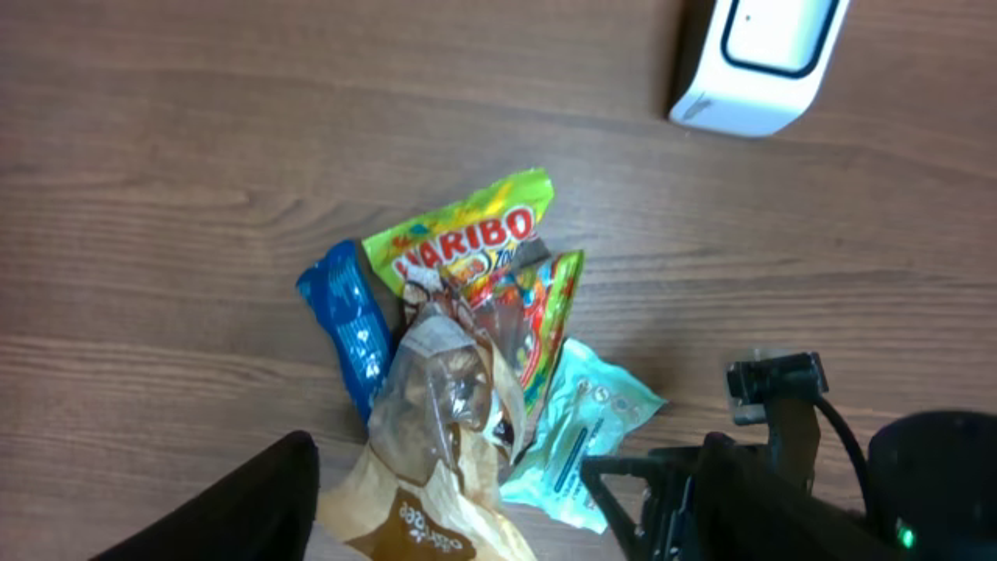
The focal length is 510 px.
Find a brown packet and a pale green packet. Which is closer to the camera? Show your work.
Brown packet: at (410, 508), depth ≈ 30.2 cm
Pale green packet: at (600, 402), depth ≈ 36.8 cm
Comparison: 30.2 < 36.8
Closer: brown packet
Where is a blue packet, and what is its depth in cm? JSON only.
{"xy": [334, 289], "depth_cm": 33.8}
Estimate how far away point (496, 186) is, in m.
0.366
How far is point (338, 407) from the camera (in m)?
0.383
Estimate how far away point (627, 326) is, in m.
0.404
